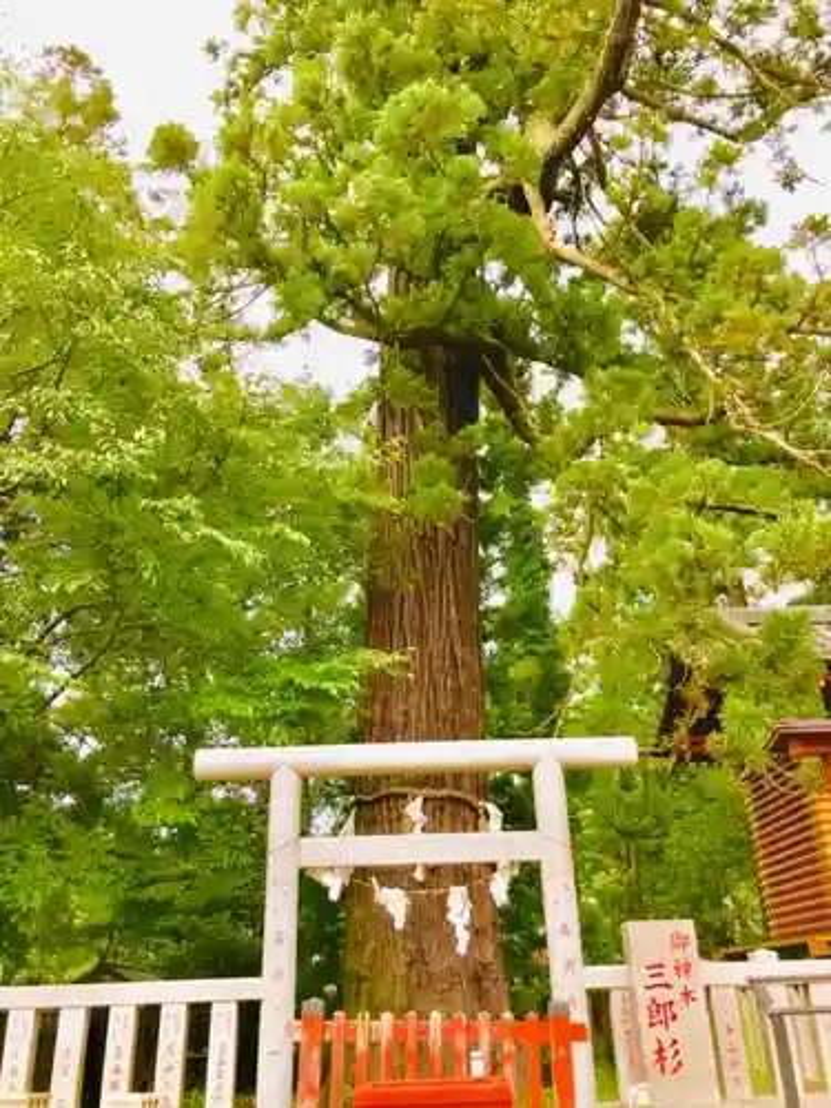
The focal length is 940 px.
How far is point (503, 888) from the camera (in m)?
4.30
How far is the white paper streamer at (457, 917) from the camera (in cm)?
430.3
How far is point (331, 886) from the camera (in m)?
4.14
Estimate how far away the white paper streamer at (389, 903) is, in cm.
425.4
